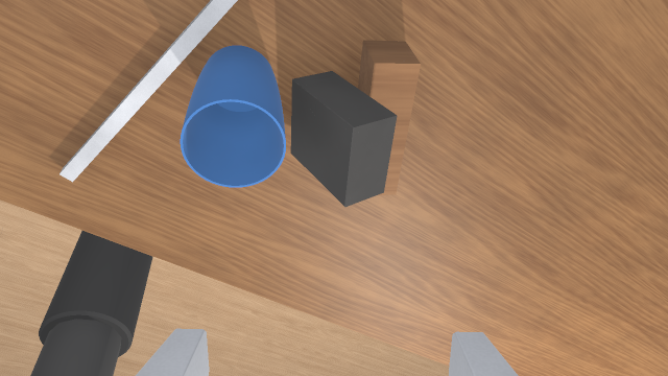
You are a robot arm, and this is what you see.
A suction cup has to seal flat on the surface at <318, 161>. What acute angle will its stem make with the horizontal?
26 deg

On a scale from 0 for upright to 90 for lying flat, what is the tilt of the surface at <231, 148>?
2 deg

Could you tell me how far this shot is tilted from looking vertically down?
38 deg

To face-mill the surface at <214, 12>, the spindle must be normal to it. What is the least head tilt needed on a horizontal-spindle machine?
90 deg

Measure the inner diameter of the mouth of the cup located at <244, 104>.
6.0 cm

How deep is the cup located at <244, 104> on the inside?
9.1 cm

